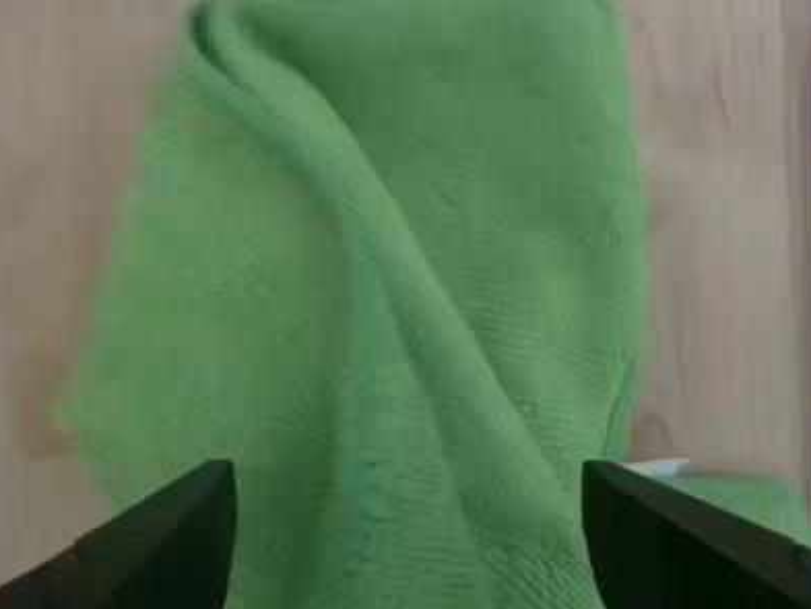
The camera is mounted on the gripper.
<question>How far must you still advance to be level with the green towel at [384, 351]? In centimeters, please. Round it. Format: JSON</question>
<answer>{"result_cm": 4}</answer>
